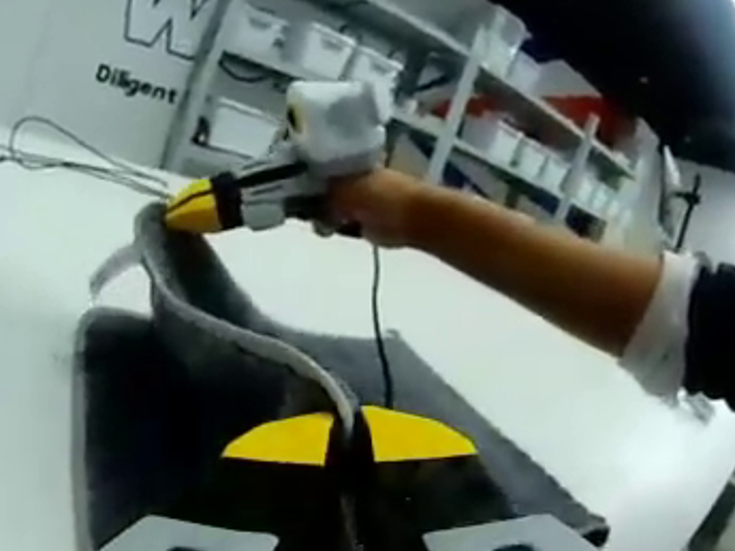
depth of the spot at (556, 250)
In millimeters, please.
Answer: About 314 mm.
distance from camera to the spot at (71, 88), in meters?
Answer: About 2.052 m.
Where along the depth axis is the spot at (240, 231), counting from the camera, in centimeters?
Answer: About 80.9 cm.
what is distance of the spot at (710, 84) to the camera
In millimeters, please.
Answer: About 2964 mm.
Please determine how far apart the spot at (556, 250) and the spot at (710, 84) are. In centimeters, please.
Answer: About 430.7 cm.
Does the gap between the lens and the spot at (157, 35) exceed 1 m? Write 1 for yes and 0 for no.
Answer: 1
